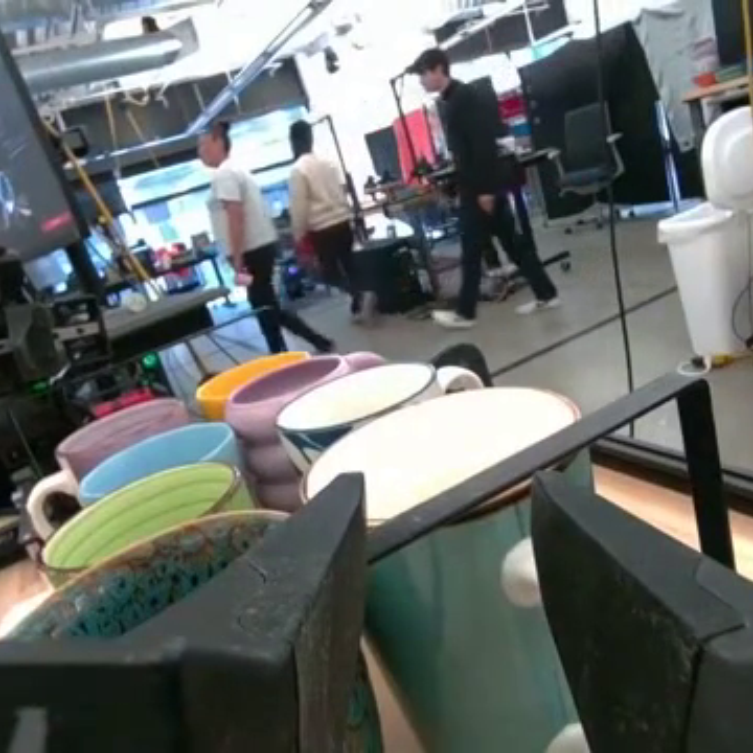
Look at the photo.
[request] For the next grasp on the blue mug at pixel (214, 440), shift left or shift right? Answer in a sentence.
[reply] The lateral correction needed for the blue mug at pixel (214, 440) is to the left.
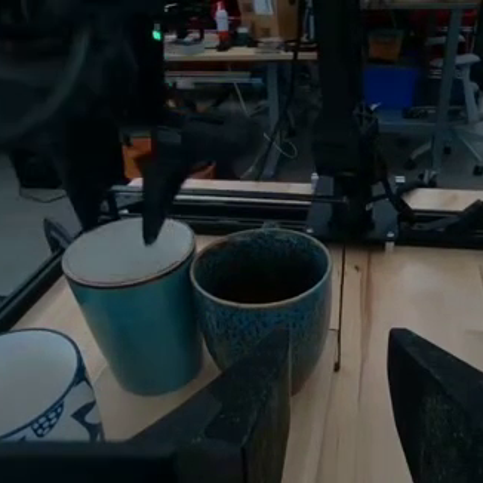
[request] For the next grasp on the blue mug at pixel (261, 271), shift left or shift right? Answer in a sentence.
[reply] The lateral correction needed for the blue mug at pixel (261, 271) is to the left.
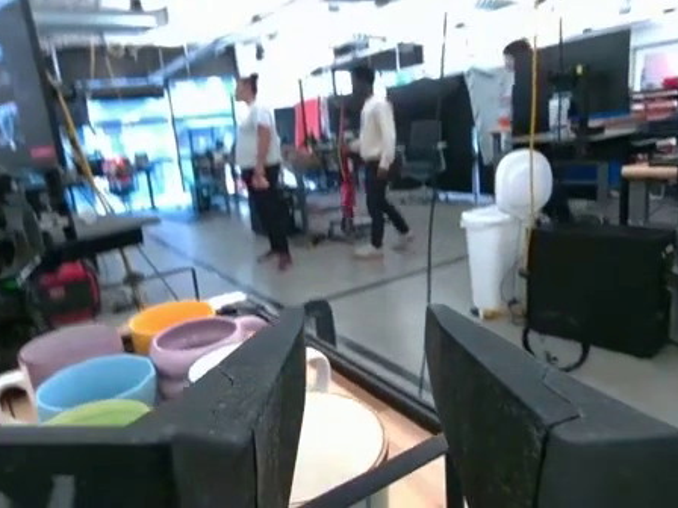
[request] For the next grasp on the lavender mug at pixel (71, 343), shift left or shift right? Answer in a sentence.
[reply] The lateral correction needed for the lavender mug at pixel (71, 343) is to the left.
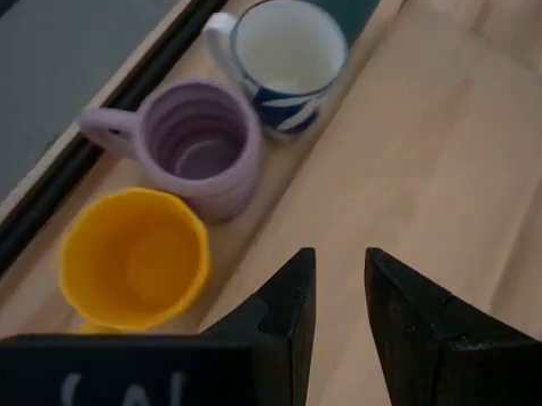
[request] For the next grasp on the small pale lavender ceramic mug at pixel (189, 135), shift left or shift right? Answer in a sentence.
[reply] The lateral correction needed for the small pale lavender ceramic mug at pixel (189, 135) is to the left.
